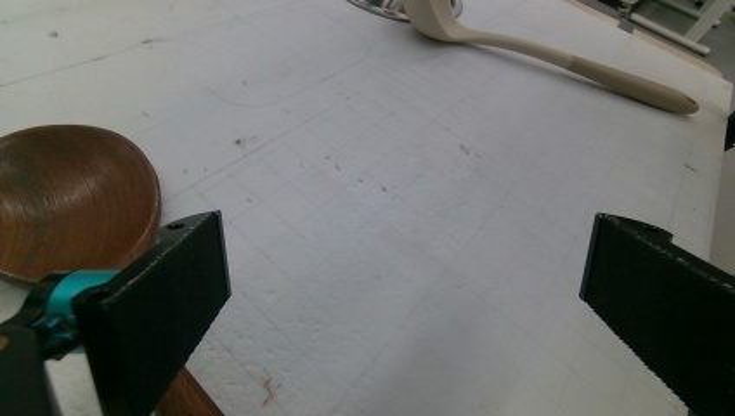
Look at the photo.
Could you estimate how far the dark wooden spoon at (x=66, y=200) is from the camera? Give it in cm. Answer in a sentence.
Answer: Relative to the camera, the dark wooden spoon at (x=66, y=200) sits at a depth of 16.8 centimeters.
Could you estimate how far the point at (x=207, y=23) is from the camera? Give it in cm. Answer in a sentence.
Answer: Relative to the camera, the point at (x=207, y=23) sits at a depth of 29.3 centimeters.
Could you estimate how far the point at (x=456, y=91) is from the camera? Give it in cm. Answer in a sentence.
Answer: Relative to the camera, the point at (x=456, y=91) sits at a depth of 30.2 centimeters.
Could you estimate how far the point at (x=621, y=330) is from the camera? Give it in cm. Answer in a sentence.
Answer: Relative to the camera, the point at (x=621, y=330) sits at a depth of 8.6 centimeters.
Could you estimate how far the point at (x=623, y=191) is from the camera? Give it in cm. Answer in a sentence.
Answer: Relative to the camera, the point at (x=623, y=191) sits at a depth of 26.5 centimeters.
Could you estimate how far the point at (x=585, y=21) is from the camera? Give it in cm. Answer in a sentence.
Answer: Relative to the camera, the point at (x=585, y=21) sits at a depth of 46.1 centimeters.
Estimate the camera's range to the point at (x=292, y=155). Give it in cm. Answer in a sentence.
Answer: Seen from the camera, the point at (x=292, y=155) lies at a depth of 22.3 centimeters.
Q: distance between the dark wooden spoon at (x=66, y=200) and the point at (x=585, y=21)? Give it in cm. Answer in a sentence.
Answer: The distance from the dark wooden spoon at (x=66, y=200) to the point at (x=585, y=21) is 54.8 centimeters.
